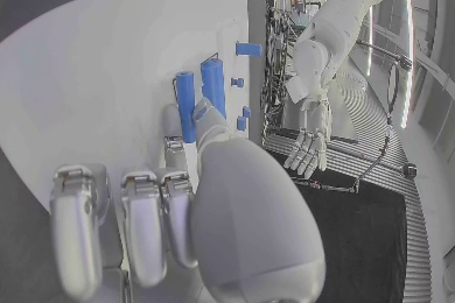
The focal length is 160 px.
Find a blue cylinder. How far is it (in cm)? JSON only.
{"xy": [212, 69], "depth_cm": 15.5}
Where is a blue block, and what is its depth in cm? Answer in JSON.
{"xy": [256, 50], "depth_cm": 22.3}
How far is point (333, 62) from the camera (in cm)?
28.2
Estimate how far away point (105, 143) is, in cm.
9.3
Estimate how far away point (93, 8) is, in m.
0.07
